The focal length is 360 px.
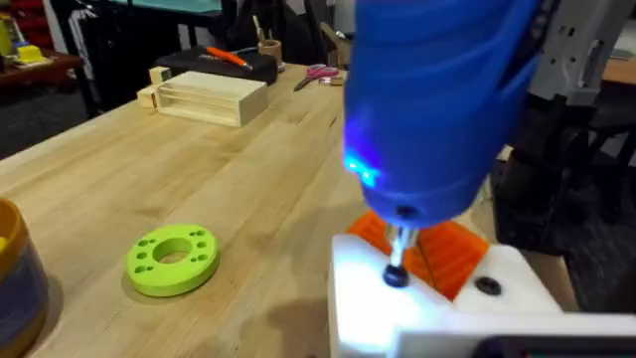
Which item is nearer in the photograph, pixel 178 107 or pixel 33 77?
pixel 178 107

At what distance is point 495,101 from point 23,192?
1.886 ft

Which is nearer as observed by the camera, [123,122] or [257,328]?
[257,328]

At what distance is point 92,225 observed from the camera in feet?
1.39

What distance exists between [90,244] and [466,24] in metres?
0.43

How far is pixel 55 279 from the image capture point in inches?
14.01

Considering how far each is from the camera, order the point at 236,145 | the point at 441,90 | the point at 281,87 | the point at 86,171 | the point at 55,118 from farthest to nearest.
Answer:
the point at 55,118 > the point at 281,87 > the point at 236,145 > the point at 86,171 > the point at 441,90

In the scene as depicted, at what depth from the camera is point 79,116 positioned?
107.91 inches

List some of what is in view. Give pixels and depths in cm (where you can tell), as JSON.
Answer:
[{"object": "blue wall", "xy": [15, 292], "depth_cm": 26.4}, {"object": "screw", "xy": [397, 276]}, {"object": "screwdriver", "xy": [436, 99], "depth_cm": 9.4}, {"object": "white holder", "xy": [436, 297]}, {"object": "pale wooden slotted box", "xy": [204, 96], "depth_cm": 67.2}, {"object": "lime-green disc", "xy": [171, 261], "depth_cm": 37.5}]

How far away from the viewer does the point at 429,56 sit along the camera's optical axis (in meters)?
0.09

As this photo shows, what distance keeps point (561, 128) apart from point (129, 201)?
20.25 inches

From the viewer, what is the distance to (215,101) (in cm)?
66.7

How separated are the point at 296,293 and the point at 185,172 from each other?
0.27 metres

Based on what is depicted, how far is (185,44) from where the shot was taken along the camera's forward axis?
237.3cm

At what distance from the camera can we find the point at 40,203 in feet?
1.50

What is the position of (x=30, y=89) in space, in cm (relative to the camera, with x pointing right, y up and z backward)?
(-253.3, 83.3, -321.5)

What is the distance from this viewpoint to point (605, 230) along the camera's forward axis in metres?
1.59

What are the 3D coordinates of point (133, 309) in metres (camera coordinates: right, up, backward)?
(-0.165, -0.116, -0.329)
